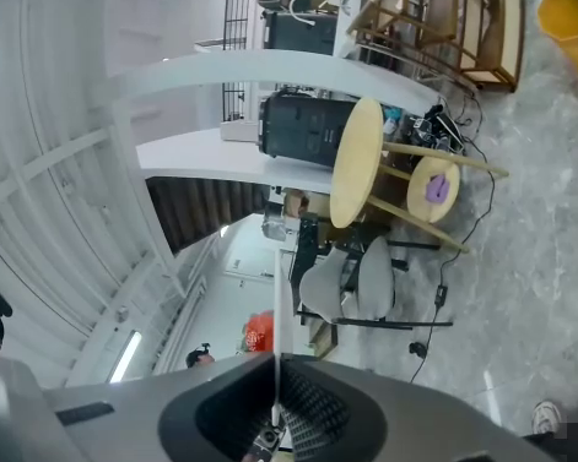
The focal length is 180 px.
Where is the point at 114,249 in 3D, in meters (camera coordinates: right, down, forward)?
(-1.902, 0.135, 1.550)

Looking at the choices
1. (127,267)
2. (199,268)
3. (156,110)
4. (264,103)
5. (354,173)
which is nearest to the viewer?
(354,173)

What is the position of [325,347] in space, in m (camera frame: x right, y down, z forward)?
(0.510, 1.521, 2.137)

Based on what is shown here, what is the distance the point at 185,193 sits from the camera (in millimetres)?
2398

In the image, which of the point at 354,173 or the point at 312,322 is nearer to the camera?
the point at 354,173

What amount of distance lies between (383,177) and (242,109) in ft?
19.09

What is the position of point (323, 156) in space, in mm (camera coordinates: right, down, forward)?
(300, -656, 1594)

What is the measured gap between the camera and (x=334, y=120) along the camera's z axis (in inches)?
55.76

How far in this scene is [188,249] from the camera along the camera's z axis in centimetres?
283.5

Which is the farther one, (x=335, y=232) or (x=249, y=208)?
(x=249, y=208)

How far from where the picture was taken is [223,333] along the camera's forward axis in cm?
277.5

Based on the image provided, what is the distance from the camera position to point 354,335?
1.73 m

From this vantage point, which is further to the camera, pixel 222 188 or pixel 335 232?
pixel 222 188

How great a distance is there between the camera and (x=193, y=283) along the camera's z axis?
2942 mm

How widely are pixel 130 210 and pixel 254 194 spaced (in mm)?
2241

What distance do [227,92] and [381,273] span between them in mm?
7026

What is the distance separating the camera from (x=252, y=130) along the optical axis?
2.50 m

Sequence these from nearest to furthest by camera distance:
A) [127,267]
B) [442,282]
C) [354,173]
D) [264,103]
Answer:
[354,173], [442,282], [264,103], [127,267]

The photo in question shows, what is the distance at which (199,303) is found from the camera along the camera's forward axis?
3142mm

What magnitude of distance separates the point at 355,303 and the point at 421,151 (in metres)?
1.78

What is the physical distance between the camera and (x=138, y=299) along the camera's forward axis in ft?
6.24

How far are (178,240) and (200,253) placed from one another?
803mm

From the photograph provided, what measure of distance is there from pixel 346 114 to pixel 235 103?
5.70 meters
